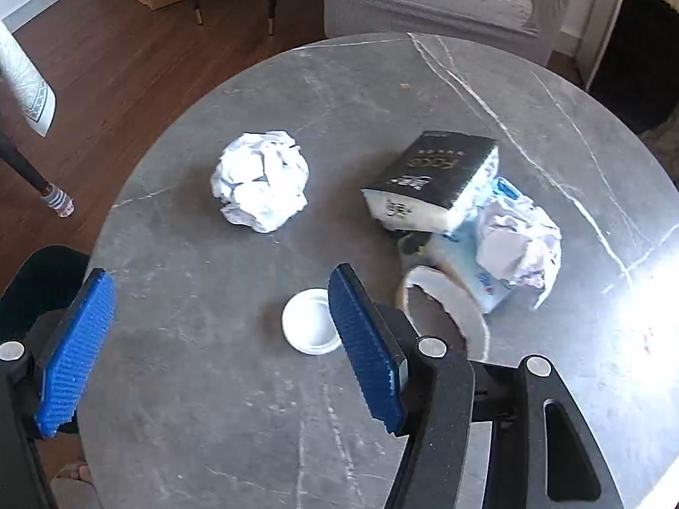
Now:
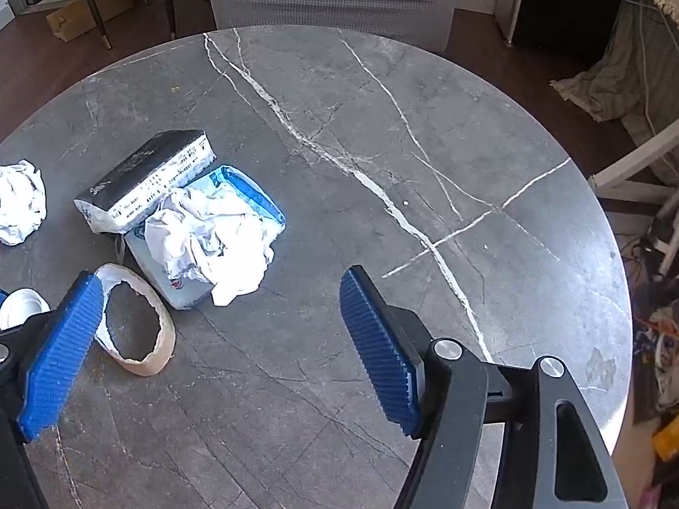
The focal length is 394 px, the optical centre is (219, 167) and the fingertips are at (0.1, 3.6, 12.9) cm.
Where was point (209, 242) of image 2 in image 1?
[551, 251]
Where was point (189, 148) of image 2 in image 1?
[491, 156]
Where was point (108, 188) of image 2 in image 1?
[432, 184]
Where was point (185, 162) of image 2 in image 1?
[489, 169]
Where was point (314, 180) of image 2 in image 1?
[548, 203]
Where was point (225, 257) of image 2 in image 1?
[554, 265]
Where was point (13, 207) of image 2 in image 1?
[282, 186]
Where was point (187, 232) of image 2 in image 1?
[540, 240]
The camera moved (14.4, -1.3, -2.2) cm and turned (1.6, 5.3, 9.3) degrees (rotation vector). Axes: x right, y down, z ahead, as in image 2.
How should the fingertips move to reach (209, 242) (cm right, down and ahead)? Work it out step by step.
Match in image 1: (551, 251)
Lens distortion: too large to triangulate
Estimated depth ≈ 15.9 cm
Right of the camera = (x − centre x) × depth / focal length = (209 − 219) × 15.9 / 394 = -0.4 cm
Down from the camera = (y − centre y) × depth / focal length = (242 − 167) × 15.9 / 394 = 3.0 cm
From the fingertips = (right, down, depth) − fingertips = (-0.4, 3.0, 15.9) − (0.1, 3.6, 12.9) = (-0.5, -0.6, 3.0) cm
Between the fingers? no
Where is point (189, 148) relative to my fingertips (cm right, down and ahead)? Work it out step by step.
Match in image 1: (491, 156)
Lens distortion: too large to triangulate
Estimated depth ≈ 21.0 cm
Right of the camera = (x − centre x) × depth / focal length = (189 − 219) × 21.0 / 394 = -1.6 cm
Down from the camera = (y − centre y) × depth / focal length = (148 − 167) × 21.0 / 394 = -1.0 cm
From the fingertips = (right, down, depth) − fingertips = (-1.6, -1.0, 21.0) − (0.1, 3.6, 12.9) = (-1.7, -4.6, 8.1) cm
Between the fingers? no
